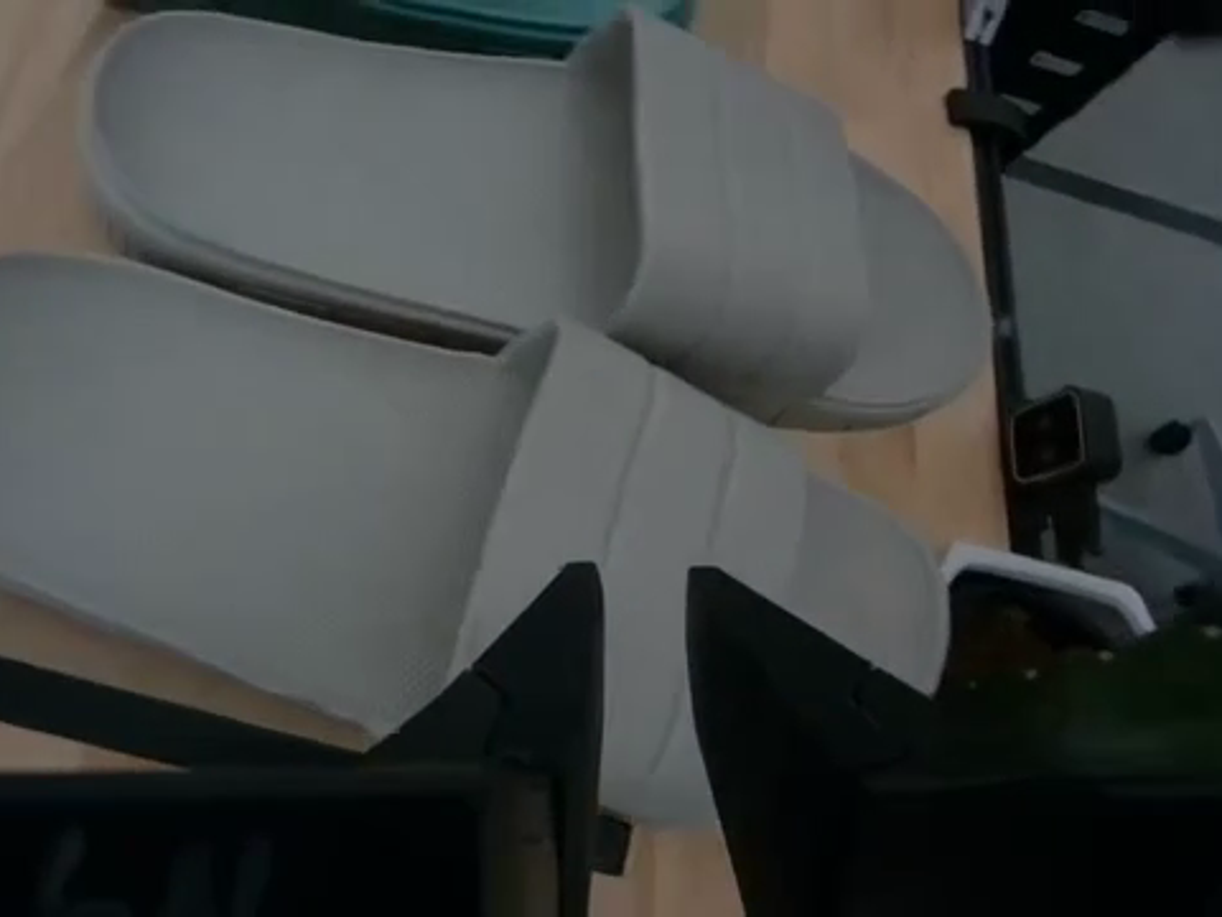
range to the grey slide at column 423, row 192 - 22.7 cm
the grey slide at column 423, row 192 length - 26.0 cm
